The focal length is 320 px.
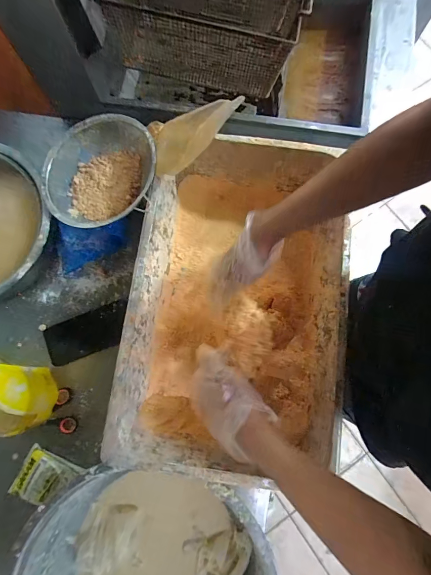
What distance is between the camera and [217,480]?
43.6cm

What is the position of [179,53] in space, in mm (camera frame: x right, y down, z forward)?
(-70, -457, 625)

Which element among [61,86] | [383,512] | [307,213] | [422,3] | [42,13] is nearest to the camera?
[383,512]

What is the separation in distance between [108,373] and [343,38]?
922 millimetres

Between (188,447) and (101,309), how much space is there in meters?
0.31

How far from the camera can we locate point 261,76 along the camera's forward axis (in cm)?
64.2

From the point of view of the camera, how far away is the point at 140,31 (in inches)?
23.43

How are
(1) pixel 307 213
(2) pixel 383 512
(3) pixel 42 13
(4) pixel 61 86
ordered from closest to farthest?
(2) pixel 383 512 < (1) pixel 307 213 < (3) pixel 42 13 < (4) pixel 61 86

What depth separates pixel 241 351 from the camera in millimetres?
531

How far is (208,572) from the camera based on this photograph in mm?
528

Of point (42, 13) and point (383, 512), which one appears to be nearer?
point (383, 512)

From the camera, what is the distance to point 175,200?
0.61 meters

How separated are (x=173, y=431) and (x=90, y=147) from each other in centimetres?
54.4

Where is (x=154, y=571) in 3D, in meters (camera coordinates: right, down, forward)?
(-0.102, 0.477, 0.536)

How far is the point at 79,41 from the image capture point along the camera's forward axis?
55.2cm

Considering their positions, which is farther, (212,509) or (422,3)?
(422,3)

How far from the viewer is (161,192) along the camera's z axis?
0.54 metres

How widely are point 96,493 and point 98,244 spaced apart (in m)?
0.45

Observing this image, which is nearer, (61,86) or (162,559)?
(162,559)

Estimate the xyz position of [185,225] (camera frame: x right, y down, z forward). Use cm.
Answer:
(-5.9, -12.4, 63.8)

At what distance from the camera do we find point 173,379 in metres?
0.60

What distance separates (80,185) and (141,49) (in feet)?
0.97

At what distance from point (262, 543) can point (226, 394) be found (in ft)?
0.67
